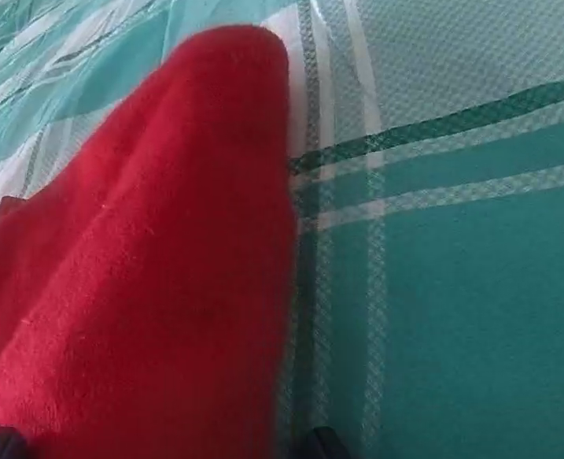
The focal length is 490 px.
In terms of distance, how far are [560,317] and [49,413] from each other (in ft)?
0.377

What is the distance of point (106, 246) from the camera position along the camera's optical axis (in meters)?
0.117

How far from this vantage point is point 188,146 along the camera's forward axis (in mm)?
124

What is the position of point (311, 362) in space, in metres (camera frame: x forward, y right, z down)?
(0.112, 0.008, 0.031)

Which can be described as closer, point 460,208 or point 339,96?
point 460,208

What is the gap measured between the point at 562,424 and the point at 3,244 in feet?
0.611

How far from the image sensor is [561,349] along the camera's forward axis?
3.35 inches

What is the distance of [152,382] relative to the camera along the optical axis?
97mm

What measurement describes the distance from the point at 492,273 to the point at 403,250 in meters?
0.022

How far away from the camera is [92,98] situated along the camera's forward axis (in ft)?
0.804

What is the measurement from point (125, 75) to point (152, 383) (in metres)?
0.191

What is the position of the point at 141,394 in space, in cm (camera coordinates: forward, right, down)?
(9.6, -2.9, 3.5)

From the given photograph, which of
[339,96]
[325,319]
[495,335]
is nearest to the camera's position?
[495,335]

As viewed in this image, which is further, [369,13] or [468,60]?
[369,13]

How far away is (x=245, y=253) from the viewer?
4.48 inches

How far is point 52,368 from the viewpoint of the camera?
0.103 metres

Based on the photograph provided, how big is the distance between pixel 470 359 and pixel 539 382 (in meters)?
0.016

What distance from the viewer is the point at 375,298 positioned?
111 millimetres

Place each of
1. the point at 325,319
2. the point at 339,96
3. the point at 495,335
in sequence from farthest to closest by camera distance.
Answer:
1. the point at 339,96
2. the point at 325,319
3. the point at 495,335

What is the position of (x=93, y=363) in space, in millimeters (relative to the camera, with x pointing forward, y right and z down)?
(100, -42, 30)

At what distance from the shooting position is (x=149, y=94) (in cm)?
15.0

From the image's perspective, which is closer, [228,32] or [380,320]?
[380,320]

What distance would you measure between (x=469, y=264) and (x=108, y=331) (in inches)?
3.28
